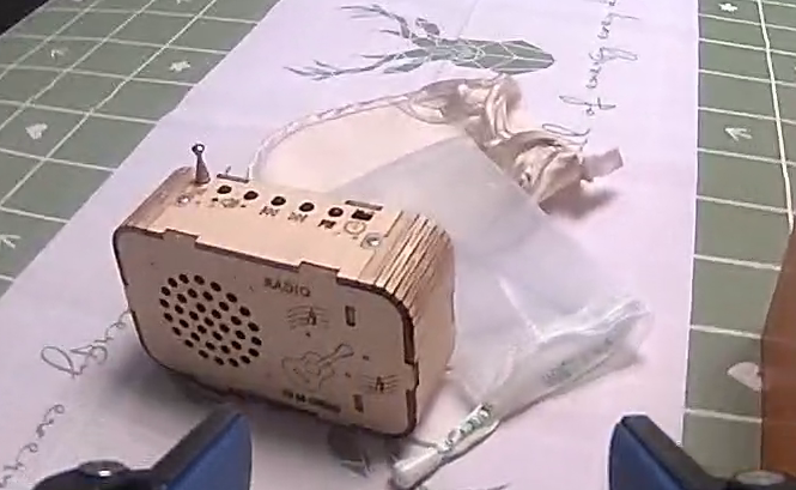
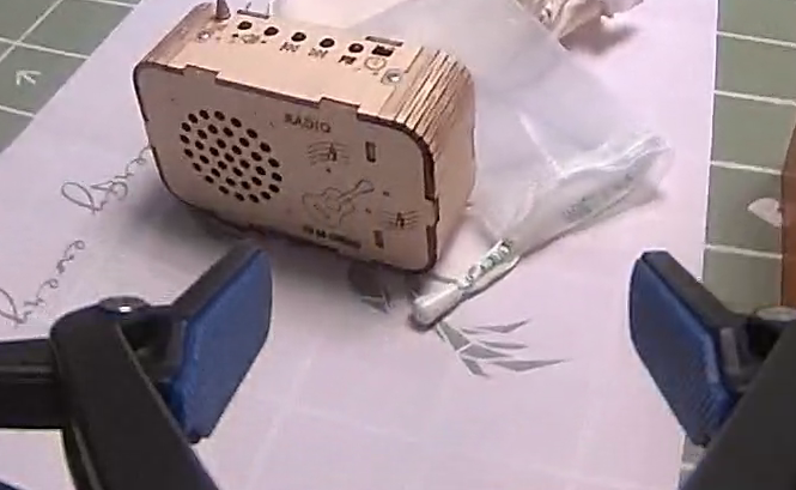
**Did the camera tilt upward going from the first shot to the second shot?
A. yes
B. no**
B

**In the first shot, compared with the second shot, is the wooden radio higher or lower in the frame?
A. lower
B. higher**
A

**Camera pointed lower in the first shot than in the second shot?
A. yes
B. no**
B

